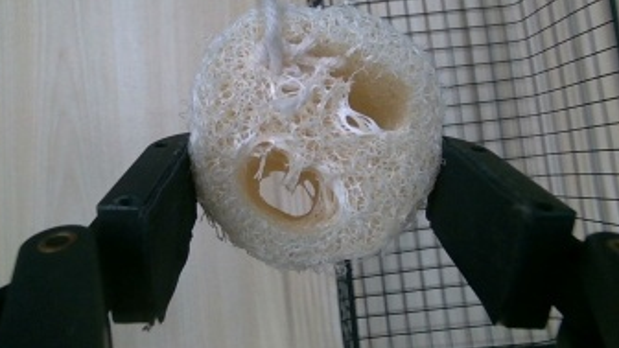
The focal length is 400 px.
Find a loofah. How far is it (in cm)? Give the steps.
Pixel: (315, 107)
Edges: (308, 267), (321, 10)
Size in pixels = √((321 − 308)² + (267 − 10)²) = 257 px
Real size ≈ 5.5 cm
Distance = focal length × real size ÷ size in pixels = 400 × 5.5 ÷ 257 = 8.6 cm
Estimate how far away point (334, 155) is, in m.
0.083
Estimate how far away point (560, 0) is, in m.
0.275
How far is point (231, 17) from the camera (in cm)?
27.6
